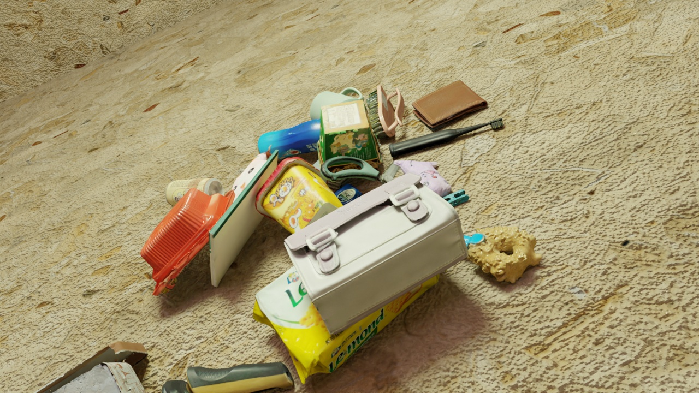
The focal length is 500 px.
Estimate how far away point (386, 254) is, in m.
0.582
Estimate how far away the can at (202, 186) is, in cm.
104.5
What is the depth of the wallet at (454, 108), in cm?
101.0
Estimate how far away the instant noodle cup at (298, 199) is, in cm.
82.8
